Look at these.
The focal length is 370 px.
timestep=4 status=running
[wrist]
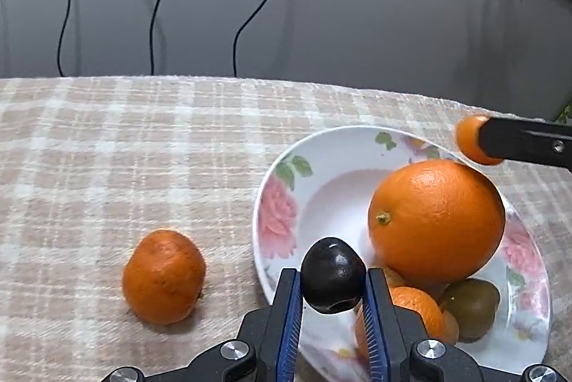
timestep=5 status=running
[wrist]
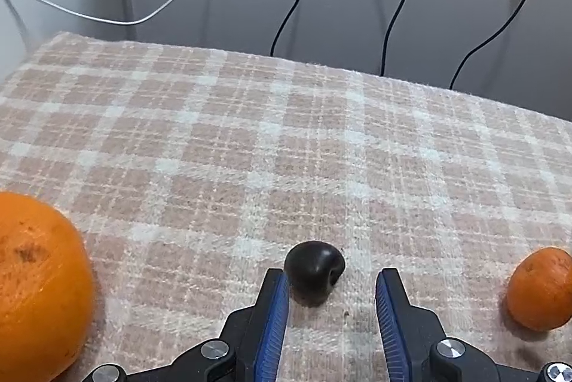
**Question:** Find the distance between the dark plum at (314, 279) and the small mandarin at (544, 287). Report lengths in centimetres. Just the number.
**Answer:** 9.8

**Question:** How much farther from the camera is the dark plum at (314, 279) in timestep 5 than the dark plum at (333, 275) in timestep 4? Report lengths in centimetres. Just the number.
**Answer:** 2.1

